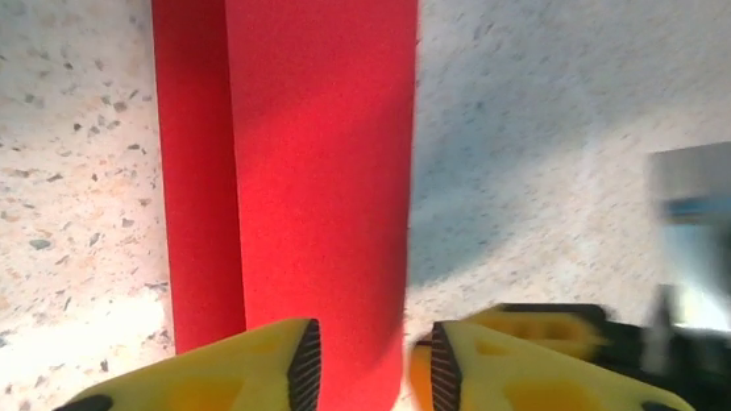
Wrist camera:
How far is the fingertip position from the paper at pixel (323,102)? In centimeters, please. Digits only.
9.5
